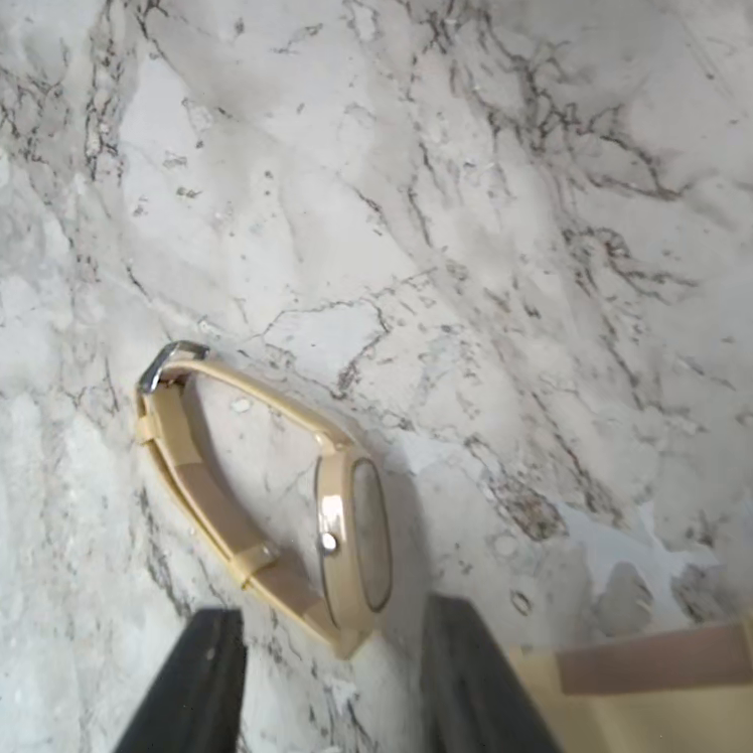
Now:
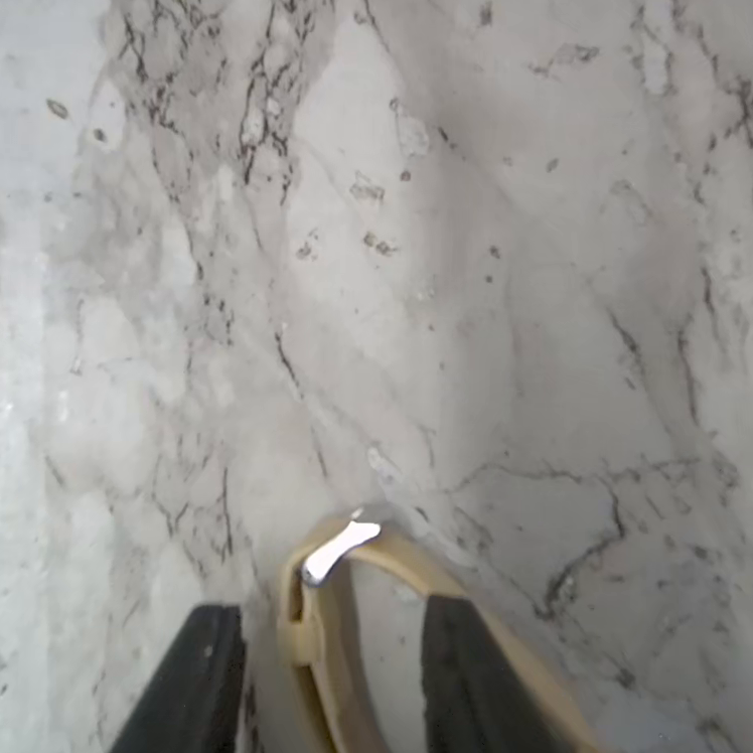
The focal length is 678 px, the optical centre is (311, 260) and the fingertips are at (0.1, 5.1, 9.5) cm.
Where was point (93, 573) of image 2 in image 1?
[29, 443]
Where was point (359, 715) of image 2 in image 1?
[207, 476]
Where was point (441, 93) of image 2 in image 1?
[216, 85]
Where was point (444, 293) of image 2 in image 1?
[237, 210]
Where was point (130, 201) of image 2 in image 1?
[20, 213]
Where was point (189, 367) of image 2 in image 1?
[73, 303]
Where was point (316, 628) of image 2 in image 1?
[155, 417]
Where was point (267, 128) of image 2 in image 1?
[102, 142]
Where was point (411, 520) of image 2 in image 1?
[235, 359]
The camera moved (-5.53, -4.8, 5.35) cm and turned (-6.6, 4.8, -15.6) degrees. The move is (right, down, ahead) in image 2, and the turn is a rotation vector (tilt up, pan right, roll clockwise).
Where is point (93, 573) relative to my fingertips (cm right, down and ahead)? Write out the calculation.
Match in image 1: (29, 443)
Lens distortion: small
Corrected for the turn = (29, 443) rotated by (6.6, -4.8, 15.6) degrees = (-64, 277)
Shift in y = 277 - 573 = -296 px
Pixels from centre = 277 - 260 = 17 px
Depth = (focal length · move down - pixels from centre · move ahead) / shift = (678 · (-4.8) - 17 · 5.35) / (-296) = (-3254.4 - 90.95) / (-296) = -3345.35 / (-296) = 11.3 cm
Right of the camera ≈ -3.7 cm
Down from the camera ≈ 4.9 cm
From the fingertips = (right, down, depth) - fingertips = (-3.7, 4.9, 11.3) - (0.1, 5.1, 9.5) = (-3.8, -0.2, 1.8) cm
Between the fingers? no
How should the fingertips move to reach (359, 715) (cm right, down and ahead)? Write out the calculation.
Match in image 1: (207, 476)
Lens distortion: small
Corrected for the turn = (207, 476) rotated by (6.6, -4.8, 15.6) degrees = (108, 354)
Shift in y = 354 - 715 = -361 px
Pixels from centre = 354 - 260 = 94 px
Depth = (focal length · move down - pixels from centre · move ahead) / shift = (678 · (-4.8) - 94 · 5.35) / (-361) = (-3254.4 - 502.9) / (-361) = -3757.3 / (-361) = 10.4 cm
Right of the camera ≈ 0.7 cm
Down from the camera ≈ 6.5 cm
From the fingertips = (right, down, depth) - fingertips = (0.7, 6.5, 10.4) - (0.1, 5.1, 9.5) = (0.6, 1.4, 0.9) cm
Between the fingers? maybe
